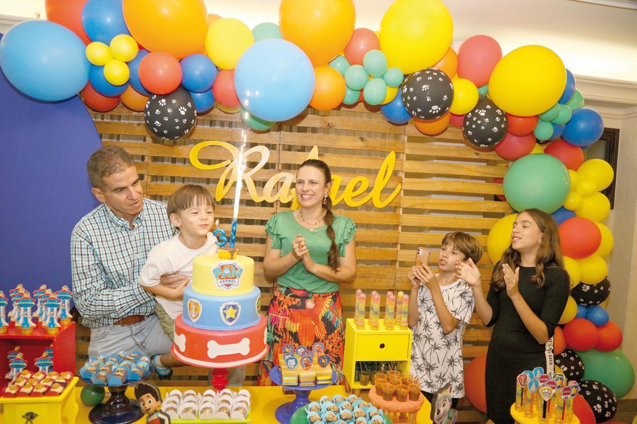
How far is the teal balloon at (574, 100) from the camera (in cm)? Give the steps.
Opposite edges: (582, 93), (571, 109)
True size ≈ 15.5 cm
Apparent size = sqrt((582 - 571)^2 + (109 - 93)^2) = 19 px
Focal length ≈ 490 px
Distance = focal length * true size / apparent size = 490 * 15.5 / 19 = 399.7 cm
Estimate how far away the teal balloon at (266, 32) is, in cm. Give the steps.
Opposite edges: (252, 33), (280, 29)
True size ≈ 20.2 cm
Apparent size = sqrt((280 - 252)^2 + (33 - 29)^2) = 28 px
Distance = focal length * true size / apparent size = 490 * 20.2 / 28 = 353.5 cm
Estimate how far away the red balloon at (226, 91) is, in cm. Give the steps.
Opposite edges: (221, 70), (230, 112)
True size ≈ 30.4 cm
Apparent size = sqrt((230 - 221)^2 + (112 - 70)^2) = 43 px
Distance = focal length * true size / apparent size = 490 * 30.4 / 43 = 346.4 cm
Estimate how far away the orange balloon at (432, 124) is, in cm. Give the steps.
Opposite edges: (413, 123), (450, 116)
True size ≈ 31.0 cm
Apparent size = sqrt((450 - 413)^2 + (123 - 116)^2) = 38 px
Distance = focal length * true size / apparent size = 490 * 31.0 / 38 = 399.7 cm
